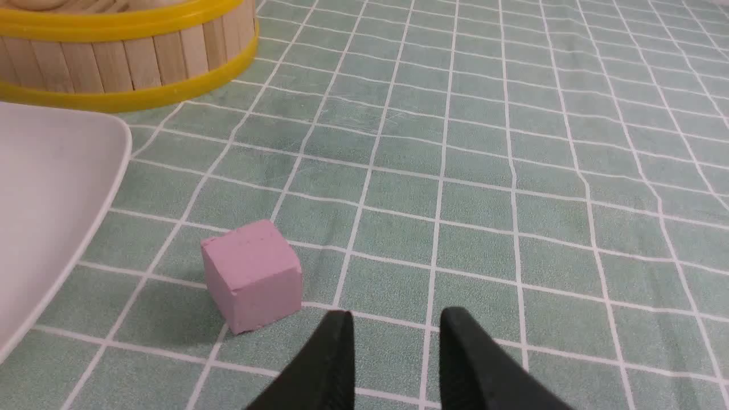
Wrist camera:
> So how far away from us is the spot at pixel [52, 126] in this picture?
299 millimeters
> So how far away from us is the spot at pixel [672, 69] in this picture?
475 millimeters
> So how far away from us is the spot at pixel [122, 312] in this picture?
236 millimeters
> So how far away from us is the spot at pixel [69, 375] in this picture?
213 millimeters
